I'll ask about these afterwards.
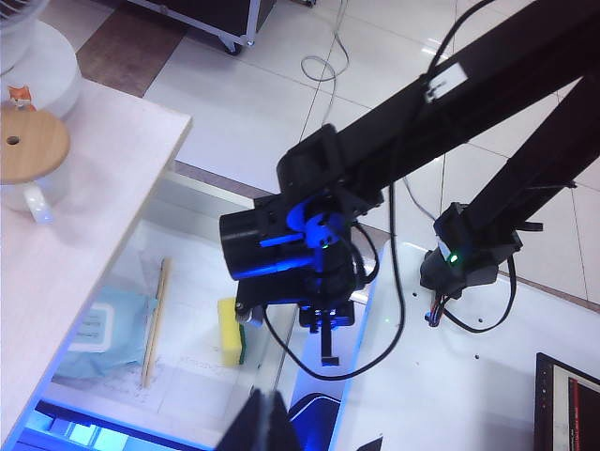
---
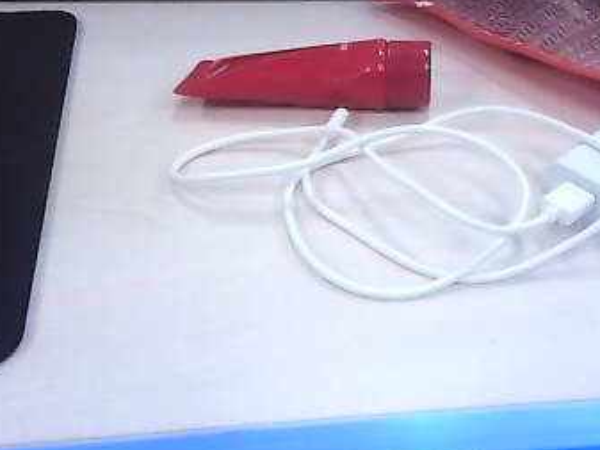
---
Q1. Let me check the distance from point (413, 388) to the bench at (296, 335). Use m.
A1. About 0.045 metres.

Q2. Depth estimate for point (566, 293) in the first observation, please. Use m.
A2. About 1.570 metres.

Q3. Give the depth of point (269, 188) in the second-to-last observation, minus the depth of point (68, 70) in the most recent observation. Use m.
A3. 1.105 metres.

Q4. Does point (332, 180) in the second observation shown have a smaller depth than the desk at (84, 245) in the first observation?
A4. Yes.

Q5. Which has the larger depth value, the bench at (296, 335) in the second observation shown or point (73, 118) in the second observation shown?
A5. Point (73, 118) in the second observation shown.

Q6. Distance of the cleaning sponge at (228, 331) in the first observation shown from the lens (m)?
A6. About 0.548 metres.

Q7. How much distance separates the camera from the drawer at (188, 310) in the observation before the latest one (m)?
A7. About 0.650 metres.

